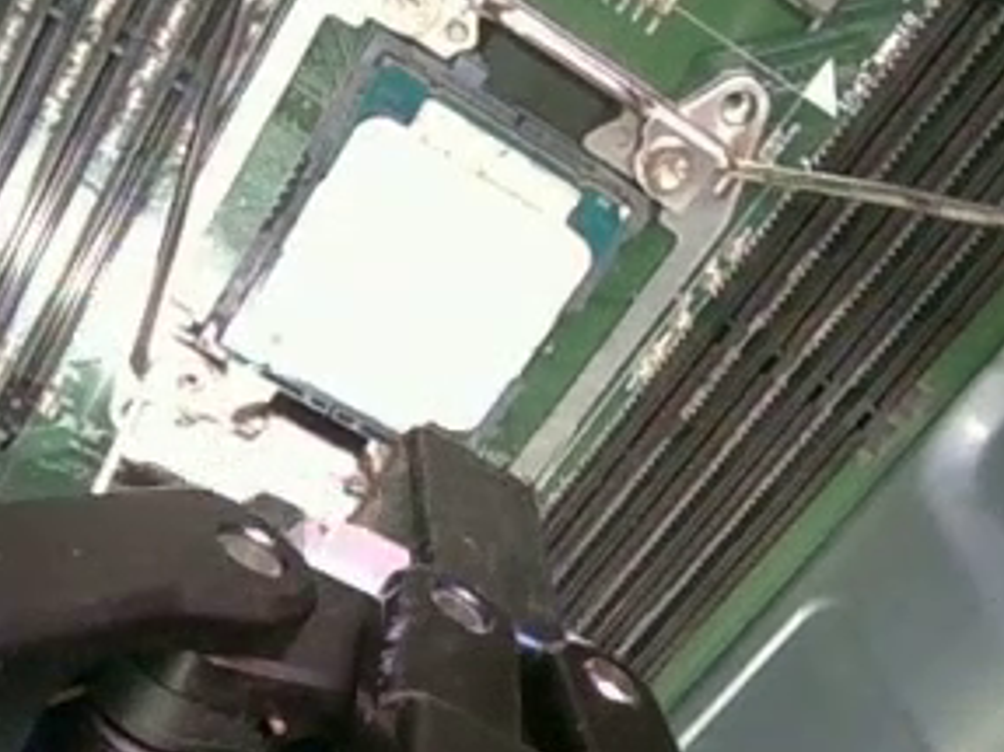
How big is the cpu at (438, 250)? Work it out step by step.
True size ≈ 4.8 cm
Edge pixels: (345, 401), (504, 146)
Size in the image = sqrt((504 - 345)^2 + (401 - 146)^2) = 301 px
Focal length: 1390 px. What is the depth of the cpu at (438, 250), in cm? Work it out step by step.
Distance = focal length * true size / size in the image = 1390 * 4.8 / 301 = 22.2 cm
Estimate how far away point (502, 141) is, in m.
0.212
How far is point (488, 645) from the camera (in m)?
0.125
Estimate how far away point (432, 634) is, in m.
0.121
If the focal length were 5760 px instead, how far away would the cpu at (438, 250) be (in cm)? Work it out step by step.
Distance = focal length * true size / size in the image = 5760 * 4.8 / 301 = 91.9 cm
